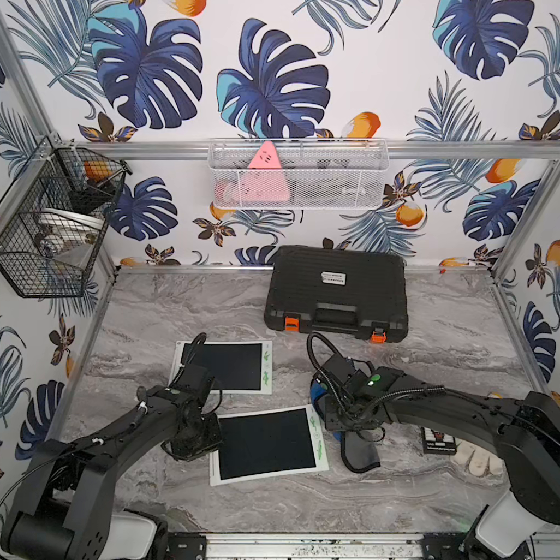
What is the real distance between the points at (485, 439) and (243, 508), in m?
0.52
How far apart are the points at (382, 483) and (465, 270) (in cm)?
75.0
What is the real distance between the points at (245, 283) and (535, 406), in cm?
86.3
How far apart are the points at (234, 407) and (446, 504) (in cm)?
49.5
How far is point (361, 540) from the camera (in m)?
0.79
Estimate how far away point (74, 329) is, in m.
1.09
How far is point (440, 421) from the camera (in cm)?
54.5
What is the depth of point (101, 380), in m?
1.01
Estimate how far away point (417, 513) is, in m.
0.82
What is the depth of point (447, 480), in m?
0.85
